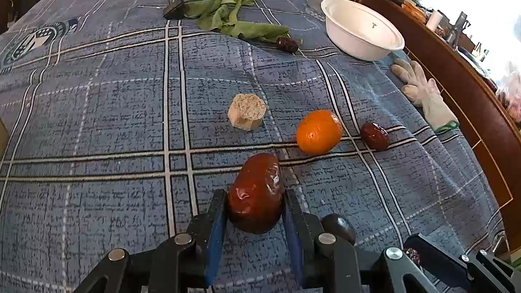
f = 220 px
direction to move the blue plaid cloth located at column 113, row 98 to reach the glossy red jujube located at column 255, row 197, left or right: right
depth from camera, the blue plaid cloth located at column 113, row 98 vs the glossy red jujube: farther
